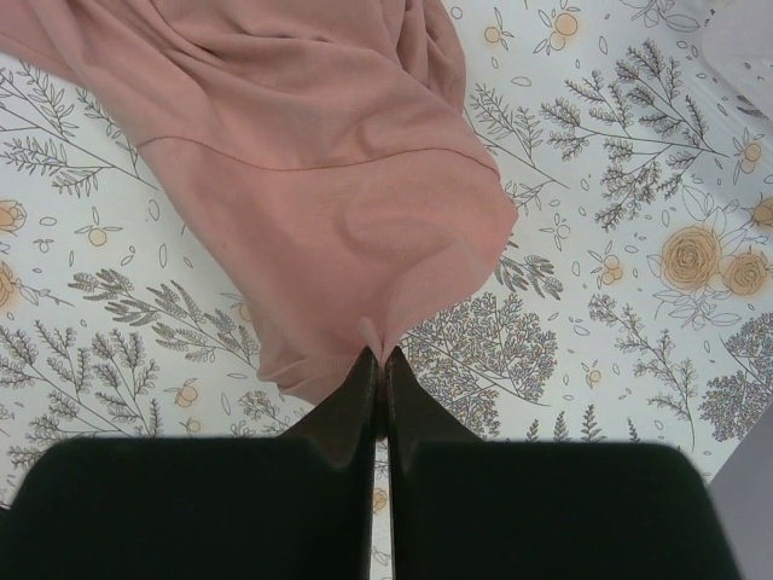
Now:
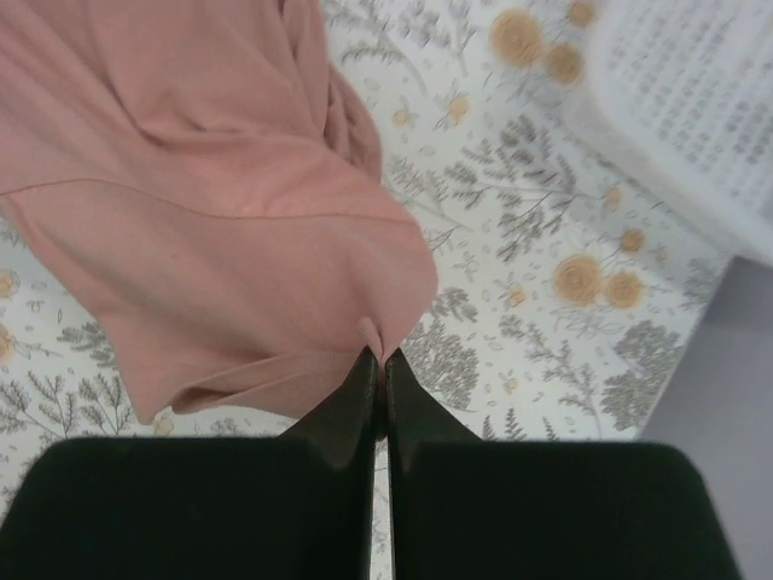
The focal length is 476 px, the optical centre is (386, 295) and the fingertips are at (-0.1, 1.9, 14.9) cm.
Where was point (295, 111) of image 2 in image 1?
[362, 12]
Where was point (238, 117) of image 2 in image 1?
[289, 17]
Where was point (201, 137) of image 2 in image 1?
[241, 43]
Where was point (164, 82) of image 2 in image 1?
out of view
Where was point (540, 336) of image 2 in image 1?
[636, 322]
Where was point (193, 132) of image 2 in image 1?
[234, 36]
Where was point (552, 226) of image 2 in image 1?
[667, 188]
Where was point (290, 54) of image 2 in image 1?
out of view
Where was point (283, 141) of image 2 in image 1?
[342, 53]
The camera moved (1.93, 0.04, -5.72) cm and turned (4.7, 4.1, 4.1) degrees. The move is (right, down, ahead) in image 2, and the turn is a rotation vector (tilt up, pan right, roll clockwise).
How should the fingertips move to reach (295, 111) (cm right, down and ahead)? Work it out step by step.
In image 1: (362, 12)
Lens distortion: small
With the camera's turn undone = (362, 12) rotated by (-4.7, -4.1, -4.1) degrees = (311, 64)
Parallax in y = 64 - 111 = -47 px
Pixels from centre = 64 - 295 = -231 px
Depth = (focal length * move down - pixels from centre * move ahead) / parallax = (476 * 0.04 - (-231) * (-5.72)) / (-47) = (19.04 - 1321.32) / (-47) = -1302.28 / (-47) = 27.7 cm
Right of the camera = (x - centre x) * depth / focal length = (295 - 386) * 27.7 / 476 = -5.3 cm
Down from the camera = (y - centre y) * depth / focal length = (111 - 295) * 27.7 / 476 = -10.7 cm
From the fingertips = (right, down, depth) - fingertips = (-5.3, -10.7, 27.7) - (-0.1, 1.9, 14.9) = (-5.2, -12.6, 12.8) cm
If I closed now, would that point be between the fingertips? no
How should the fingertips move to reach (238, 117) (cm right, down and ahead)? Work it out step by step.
In image 1: (289, 17)
Lens distortion: small
With the camera's turn undone = (289, 17) rotated by (-4.7, -4.1, -4.1) degrees = (240, 71)
Parallax in y = 71 - 117 = -46 px
Pixels from centre = 71 - 295 = -224 px
Depth = (focal length * move down - pixels from centre * move ahead) / parallax = (476 * 0.04 - (-224) * (-5.72)) / (-46) = (19.04 - 1281.28) / (-46) = -1262.24 / (-46) = 27.4 cm
Right of the camera = (x - centre x) * depth / focal length = (238 - 386) * 27.4 / 476 = -8.5 cm
Down from the camera = (y - centre y) * depth / focal length = (117 - 295) * 27.4 / 476 = -10.2 cm
From the fingertips = (right, down, depth) - fingertips = (-8.5, -10.2, 27.4) - (-0.1, 1.9, 14.9) = (-8.4, -12.1, 12.5) cm
If I closed now, would that point be between the fingertips? no
